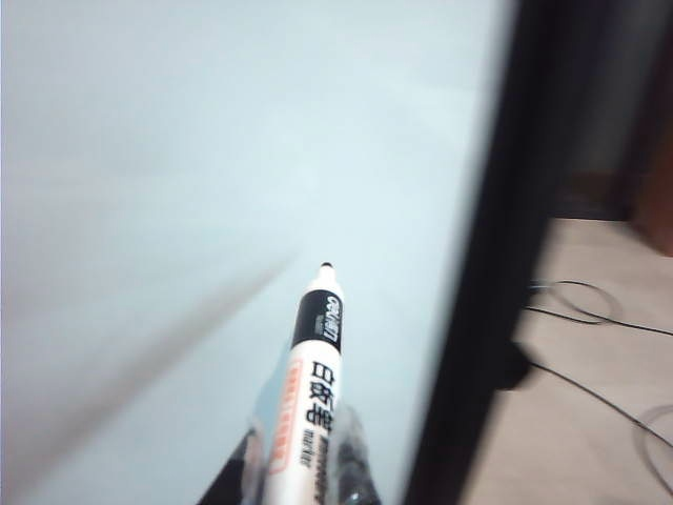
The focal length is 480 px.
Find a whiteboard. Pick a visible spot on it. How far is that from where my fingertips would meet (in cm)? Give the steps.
Where the fingertips would meet: at (297, 437), depth ≈ 9.6 cm
Whiteboard: at (211, 158), depth ≈ 18.6 cm
Ahead = object depth − fingertip depth = 18.6 − 9.6 = 9.0 cm
Right of the fingertips ≈ -4.2 cm
Down from the fingertips ≈ -7.3 cm
Distance = √(ahead² + right² + down²) = √(9.0² + (-4.2)² + (-7.3)²) = 12.3 cm
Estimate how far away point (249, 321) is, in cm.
22.8
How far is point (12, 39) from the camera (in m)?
0.157
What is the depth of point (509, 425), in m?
1.377
